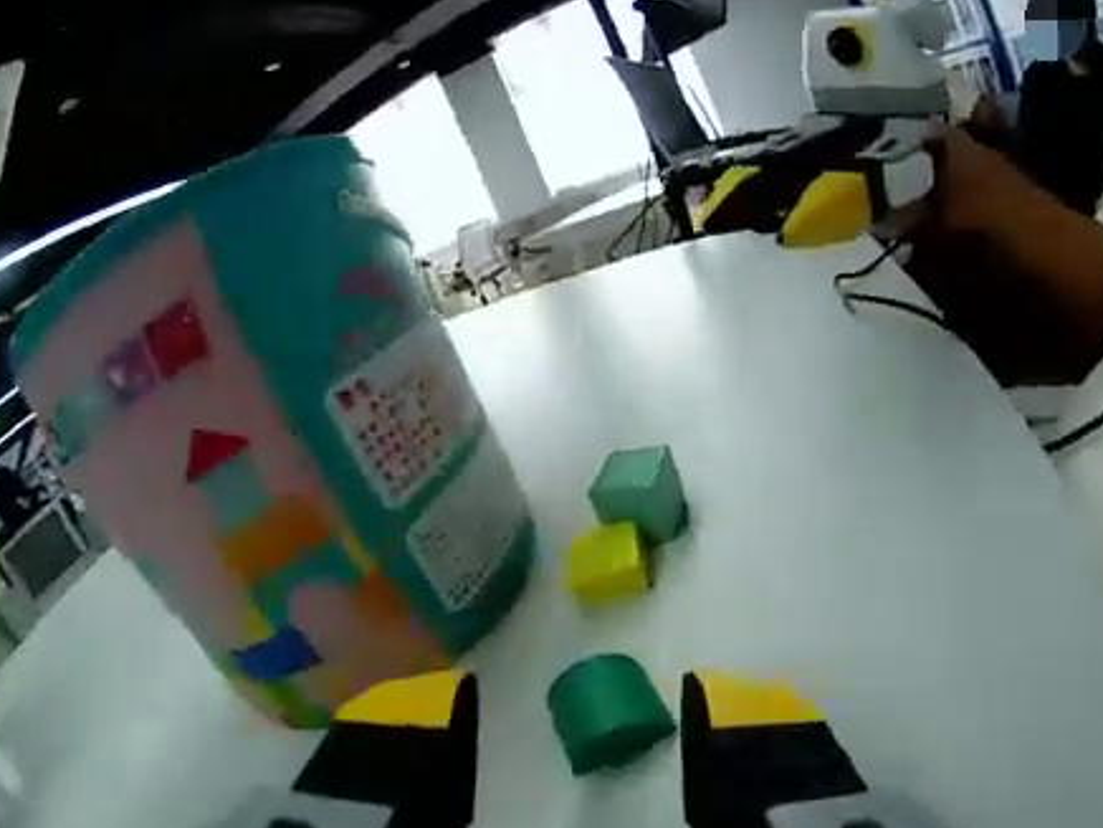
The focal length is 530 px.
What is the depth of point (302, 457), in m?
0.155
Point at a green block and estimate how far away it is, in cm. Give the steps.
Pixel: (636, 487)
Endpoints: (625, 451), (646, 537)
Apparent size = √((646 - 625)² + (537 - 451)²) = 89 px
Real size ≈ 3.8 cm
Distance from the camera = focal length × real size / apparent size = 530 × 3.8 / 89 = 22.6 cm
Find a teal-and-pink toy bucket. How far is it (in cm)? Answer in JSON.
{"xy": [241, 373], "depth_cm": 14.0}
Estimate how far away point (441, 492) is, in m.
0.194
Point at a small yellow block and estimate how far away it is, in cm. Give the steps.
Pixel: (608, 568)
Endpoints: (567, 574), (643, 555)
Apparent size = √((643 - 567)² + (574 - 555)²) = 78 px
Real size ≈ 3.0 cm
Distance from the camera = focal length × real size / apparent size = 530 × 3.0 / 78 = 20.4 cm
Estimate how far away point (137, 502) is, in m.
0.136
